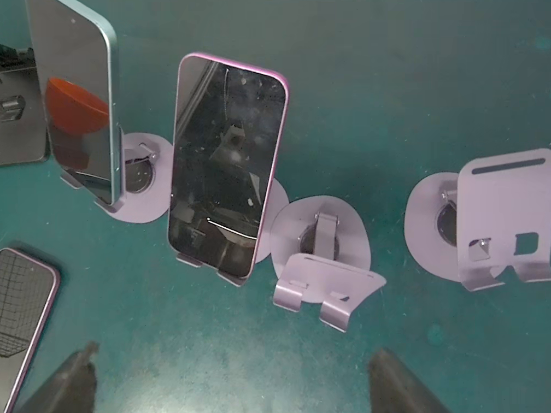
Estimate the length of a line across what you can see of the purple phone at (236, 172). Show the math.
Physical size ≈ 6.8 cm
Edge pixels: (173, 160), (272, 179)
Size in pixels = √((272 - 173)² + (179 - 160)²) = 101 px
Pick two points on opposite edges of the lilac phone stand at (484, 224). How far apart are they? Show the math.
Physical size ≈ 8.3 cm
Edge pixels: (476, 159), (493, 286)
Size in pixels = √((493 - 476)² + (286 - 159)²) = 128 px
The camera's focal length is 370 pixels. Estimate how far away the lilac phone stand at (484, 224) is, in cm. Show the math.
Distance = focal length × physical size / size in pixels = 370 × 8.3 / 128 = 24.0 cm
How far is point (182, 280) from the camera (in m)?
0.335
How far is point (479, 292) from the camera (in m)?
0.294
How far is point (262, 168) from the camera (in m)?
0.234
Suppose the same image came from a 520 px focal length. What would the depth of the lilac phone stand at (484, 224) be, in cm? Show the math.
Distance = focal length × physical size / size in pixels = 520 × 8.3 / 128 = 33.7 cm
